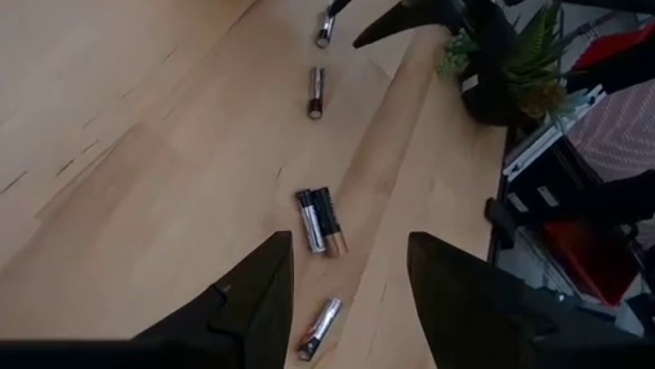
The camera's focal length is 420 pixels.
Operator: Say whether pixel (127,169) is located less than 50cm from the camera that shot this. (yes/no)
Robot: Yes
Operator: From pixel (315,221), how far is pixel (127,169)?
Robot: ~12.2cm
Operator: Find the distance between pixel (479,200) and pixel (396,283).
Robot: ~17.5cm
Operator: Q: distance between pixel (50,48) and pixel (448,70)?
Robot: ~38.9cm
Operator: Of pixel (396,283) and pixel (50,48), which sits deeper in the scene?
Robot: Pixel (396,283)
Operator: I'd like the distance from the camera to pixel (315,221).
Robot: ~28.1cm
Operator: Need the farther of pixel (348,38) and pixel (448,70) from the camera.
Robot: Pixel (448,70)
